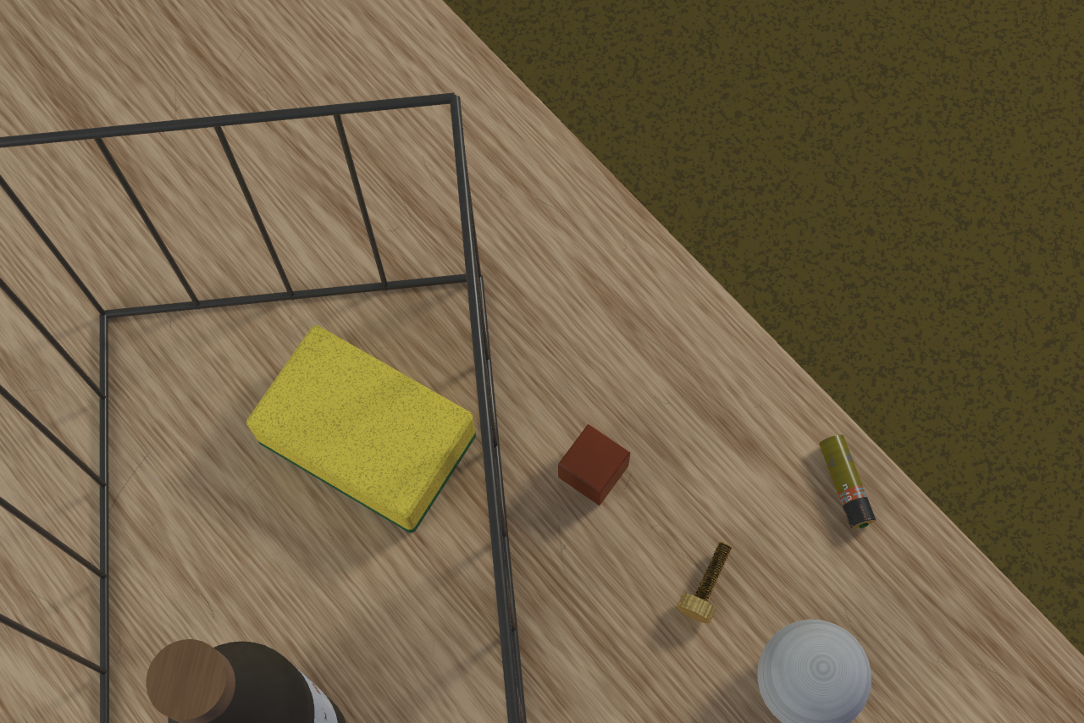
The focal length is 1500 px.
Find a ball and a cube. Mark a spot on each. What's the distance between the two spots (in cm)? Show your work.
Ball: at (814, 674), depth ≈ 73.0 cm
Cube: at (594, 464), depth ≈ 79.8 cm
Offset across the image ≈ 14.4 cm
Depth offset = 79.8 - 73.0 = 6.8 cm
Straight-line distance = √(offset across the image² + depth offset²) = √(14.4² + 6.8²) = 15.9 cm
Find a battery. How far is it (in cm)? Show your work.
Position in the image: (847, 482)
Edge pixels: (830, 437), (864, 527)
Size in pixels = √((864 - 830)² + (527 - 437)²) = 96 px
Physical size ≈ 5.2 cm
Distance from the camera = focal length × physical size / size in pixels = 1500 × 5.2 / 96 = 81.2 cm
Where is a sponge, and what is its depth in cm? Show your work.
Position in the image: (362, 427)
Edge pixels: (277, 376), (449, 478)
Size in pixels = √((449 - 277)² + (478 - 376)²) = 200 px
Physical size ≈ 10.8 cm
Distance from the camera = focal length × physical size / size in pixels = 1500 × 10.8 / 200 = 81.0 cm
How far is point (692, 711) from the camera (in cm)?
78.0
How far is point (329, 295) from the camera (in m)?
0.86
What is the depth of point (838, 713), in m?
0.73
